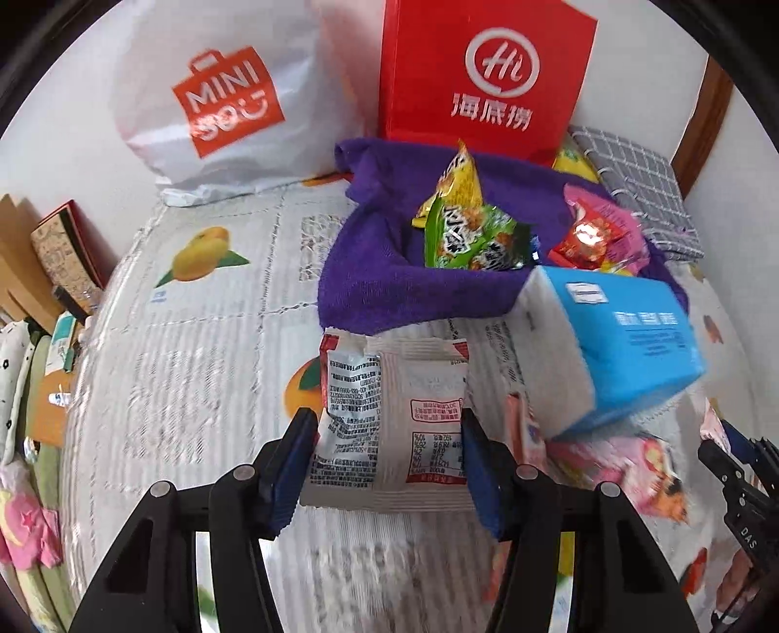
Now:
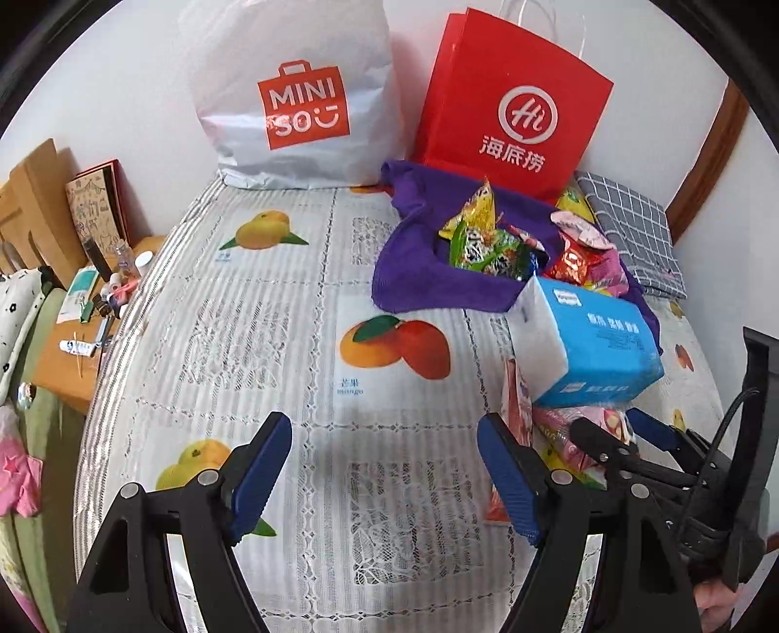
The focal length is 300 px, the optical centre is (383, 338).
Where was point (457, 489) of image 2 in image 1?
[447, 569]
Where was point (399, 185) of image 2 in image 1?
[358, 168]
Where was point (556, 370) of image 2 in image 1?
[580, 400]
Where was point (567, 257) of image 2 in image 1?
[579, 231]
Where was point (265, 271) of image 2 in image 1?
[200, 307]
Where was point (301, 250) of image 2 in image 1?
[240, 271]
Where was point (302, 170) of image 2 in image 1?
[243, 173]
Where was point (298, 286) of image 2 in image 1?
[236, 320]
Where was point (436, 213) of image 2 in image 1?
[408, 196]
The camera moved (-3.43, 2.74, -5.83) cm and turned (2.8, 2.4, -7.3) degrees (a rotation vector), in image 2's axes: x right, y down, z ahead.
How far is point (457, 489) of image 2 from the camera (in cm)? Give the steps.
Match in image 1: (447, 569)
Lens distortion: too large to triangulate
Depth by eye: about 16.6 cm
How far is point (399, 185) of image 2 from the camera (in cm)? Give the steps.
Match in image 1: (358, 168)
Lens distortion: too large to triangulate
Depth by eye: about 31.4 cm
